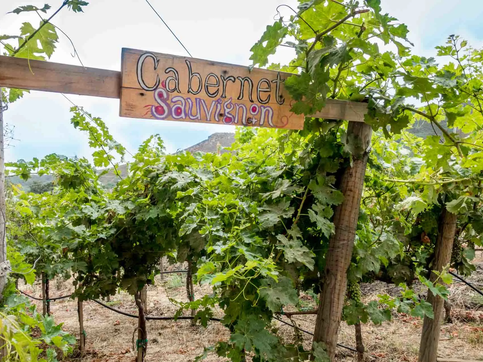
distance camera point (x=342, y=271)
about 2398 millimeters
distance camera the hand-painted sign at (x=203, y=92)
about 2038 millimeters
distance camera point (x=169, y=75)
about 1967 millimeters
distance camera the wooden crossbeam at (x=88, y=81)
about 1877 millimeters
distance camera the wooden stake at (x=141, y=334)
about 3798 millimeters
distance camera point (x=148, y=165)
about 2902 millimeters
